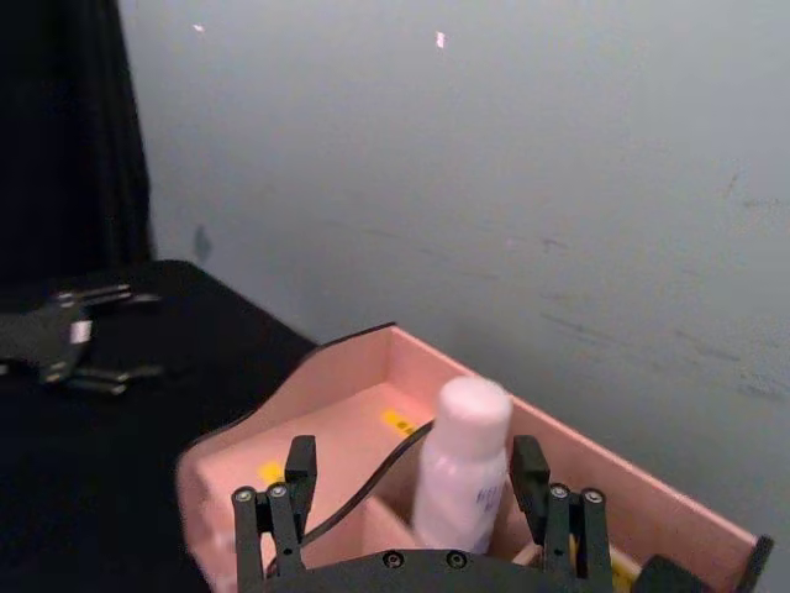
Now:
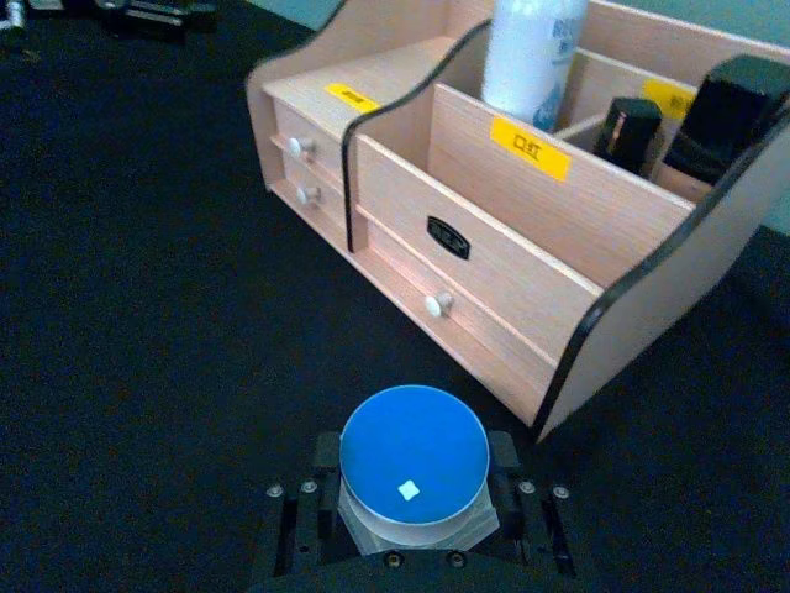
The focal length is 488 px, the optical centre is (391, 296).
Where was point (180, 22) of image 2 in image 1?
[124, 388]
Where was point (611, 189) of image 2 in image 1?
out of view
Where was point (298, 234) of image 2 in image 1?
out of view
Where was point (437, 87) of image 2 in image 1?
[369, 503]
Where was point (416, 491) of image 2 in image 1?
out of view
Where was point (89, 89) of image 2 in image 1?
[28, 389]
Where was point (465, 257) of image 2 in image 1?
out of view
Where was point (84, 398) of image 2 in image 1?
out of view
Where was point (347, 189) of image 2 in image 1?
out of view
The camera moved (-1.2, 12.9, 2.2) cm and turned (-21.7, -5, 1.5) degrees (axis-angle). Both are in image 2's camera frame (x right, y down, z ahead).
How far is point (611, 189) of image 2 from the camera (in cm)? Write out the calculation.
In image 1: out of view, so can't triangulate
Depth by eye: about 21.9 cm
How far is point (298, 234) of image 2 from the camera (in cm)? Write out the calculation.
In image 1: out of view, so can't triangulate
Depth by eye: about 34.9 cm
